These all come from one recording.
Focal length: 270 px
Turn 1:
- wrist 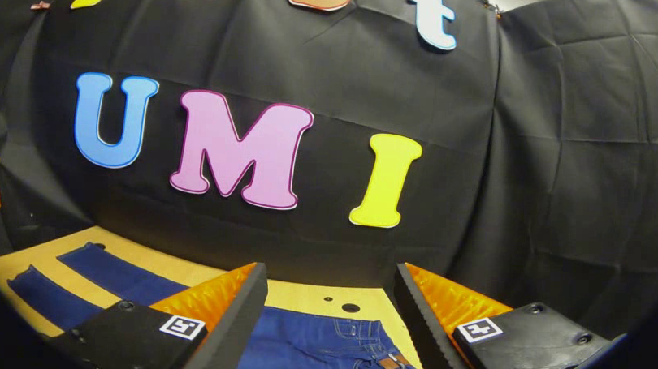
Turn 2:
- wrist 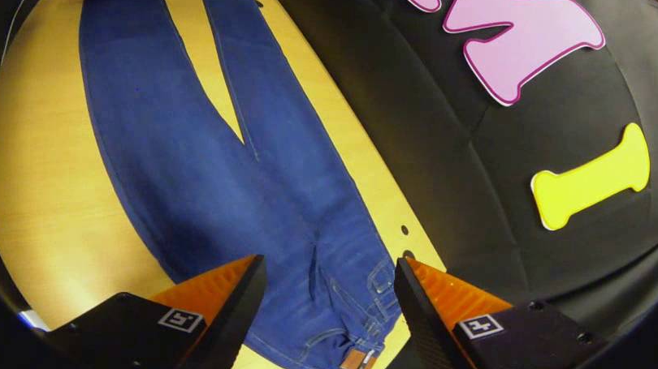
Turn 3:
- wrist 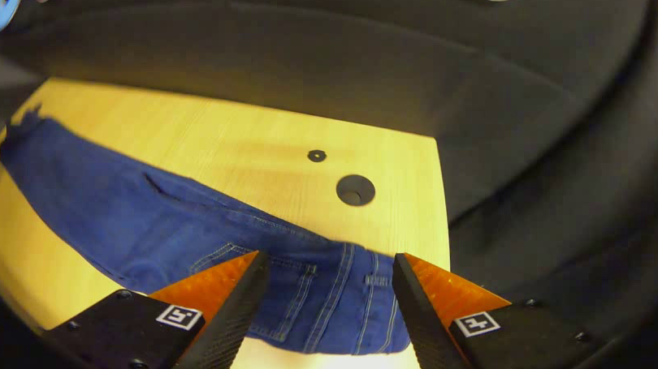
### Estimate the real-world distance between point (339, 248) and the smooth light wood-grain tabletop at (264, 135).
Roughly 224mm

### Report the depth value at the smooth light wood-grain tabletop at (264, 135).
Roughly 384mm

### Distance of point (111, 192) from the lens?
Roughly 274mm

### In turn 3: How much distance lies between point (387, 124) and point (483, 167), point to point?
Roughly 234mm

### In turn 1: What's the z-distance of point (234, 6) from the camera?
Roughly 589mm

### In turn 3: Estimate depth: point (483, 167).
Roughly 455mm

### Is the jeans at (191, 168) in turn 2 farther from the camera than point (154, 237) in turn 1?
No

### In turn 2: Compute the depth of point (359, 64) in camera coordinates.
Roughly 540mm

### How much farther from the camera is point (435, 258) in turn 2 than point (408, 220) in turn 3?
263mm

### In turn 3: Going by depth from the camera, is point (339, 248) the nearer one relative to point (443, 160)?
Yes

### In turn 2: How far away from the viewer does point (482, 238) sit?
Roughly 515mm

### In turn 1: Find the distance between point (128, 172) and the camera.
Roughly 628mm

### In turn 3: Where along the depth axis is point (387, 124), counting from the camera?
Roughly 404mm

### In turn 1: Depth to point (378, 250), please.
Roughly 792mm

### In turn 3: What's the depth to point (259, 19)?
Roughly 222mm

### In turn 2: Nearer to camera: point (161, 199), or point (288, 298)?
Point (161, 199)

